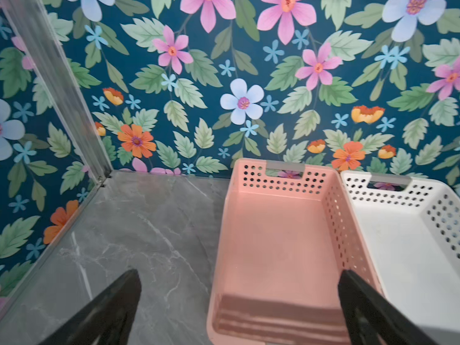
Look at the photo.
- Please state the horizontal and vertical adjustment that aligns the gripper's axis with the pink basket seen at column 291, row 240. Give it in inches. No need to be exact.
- 4 inches right, then 8 inches down.
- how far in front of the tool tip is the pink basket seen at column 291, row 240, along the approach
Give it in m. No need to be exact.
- About 0.23 meters.
